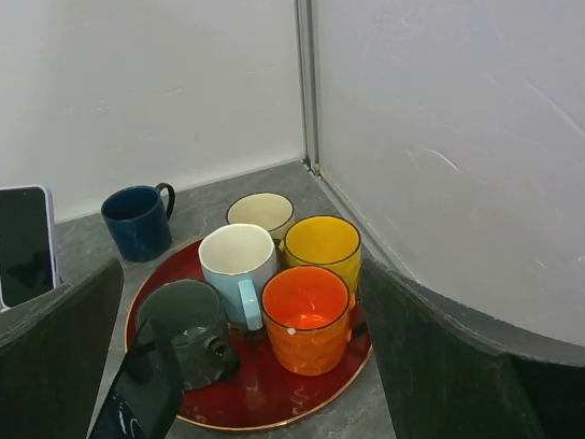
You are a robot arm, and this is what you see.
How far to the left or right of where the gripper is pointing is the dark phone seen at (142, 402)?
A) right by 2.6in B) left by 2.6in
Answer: B) left by 2.6in
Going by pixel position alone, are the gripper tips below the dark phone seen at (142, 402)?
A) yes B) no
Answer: B) no
